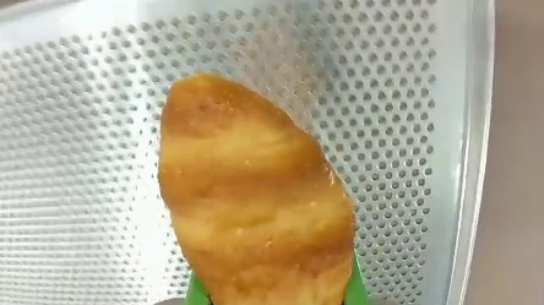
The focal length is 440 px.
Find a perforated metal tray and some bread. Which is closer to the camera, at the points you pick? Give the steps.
Perforated metal tray: at (22, 108), depth: about 23.5 cm
Bread: at (262, 210), depth: about 10.4 cm
Comparison: 10.4 < 23.5
Answer: bread
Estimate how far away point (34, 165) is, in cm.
25.1
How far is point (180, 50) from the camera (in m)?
0.223
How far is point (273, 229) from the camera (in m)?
0.104
